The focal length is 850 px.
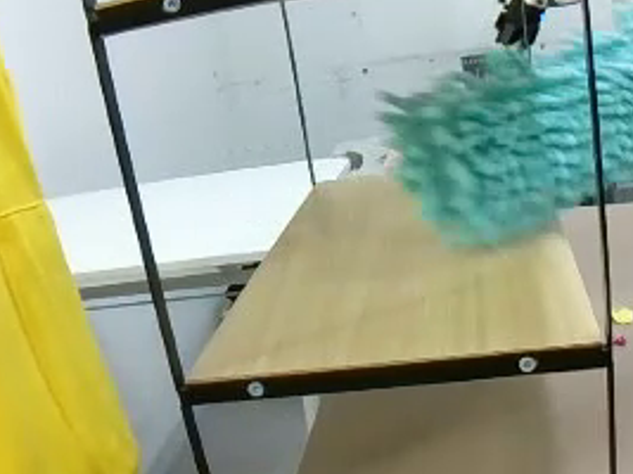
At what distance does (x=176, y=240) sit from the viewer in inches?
51.98

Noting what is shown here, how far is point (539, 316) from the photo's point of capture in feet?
1.333

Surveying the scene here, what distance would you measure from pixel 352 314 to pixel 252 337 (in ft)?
0.178

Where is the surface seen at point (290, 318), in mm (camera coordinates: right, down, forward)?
(-14, 44, 463)

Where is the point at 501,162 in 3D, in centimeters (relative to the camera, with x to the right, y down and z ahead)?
(10.5, -4.4, 48.2)

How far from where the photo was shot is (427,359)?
38.5 centimetres

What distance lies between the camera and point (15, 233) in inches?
25.32

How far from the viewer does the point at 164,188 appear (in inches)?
68.43

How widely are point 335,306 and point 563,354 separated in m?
0.141

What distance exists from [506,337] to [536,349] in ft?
0.073

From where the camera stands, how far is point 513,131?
1.566ft

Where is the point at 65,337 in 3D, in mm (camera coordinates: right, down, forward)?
(-204, 77, 669)

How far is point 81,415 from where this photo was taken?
66.0 centimetres

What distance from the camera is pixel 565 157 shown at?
481 millimetres

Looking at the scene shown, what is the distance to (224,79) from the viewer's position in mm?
3272
